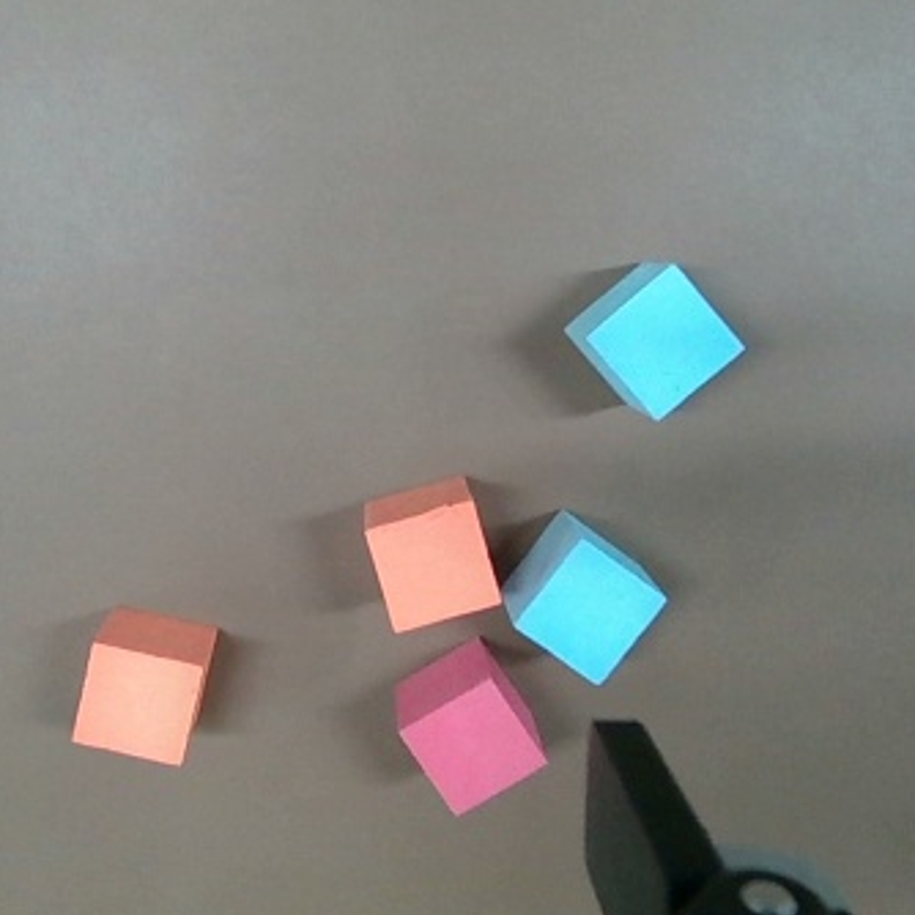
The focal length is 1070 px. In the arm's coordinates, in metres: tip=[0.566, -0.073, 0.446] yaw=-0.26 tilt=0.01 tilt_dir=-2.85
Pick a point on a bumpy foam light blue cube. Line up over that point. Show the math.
Bumpy foam light blue cube: at (653, 335)
Where the gripper would land: (334, 407)
Offset right in the image ≈ 0.166 m
Offset up in the image ≈ 0.043 m
Image right, in the arm's axes = (cos(yaw), sin(yaw)) = (cos(-0.26), sin(-0.26)) = (0.966, -0.257)
Image up, in the arm's axes = (-sin(yaw), cos(yaw)) = (0.257, 0.966)
Move = offset right × image right + offset up × image up = 0.166 × (0.966, -0.257) + 0.043 × (0.257, 0.966) = (0.171, -0.001) m
Goal = tip + move = (0.566, -0.073) + (0.171, -0.001) = (0.737, -0.074) m
Distance to move = √(0.171² + (-0.001)²) = 0.171 m
Lined up before moving (within 0.02 m)? 0.171 ≥ 0.02, so no
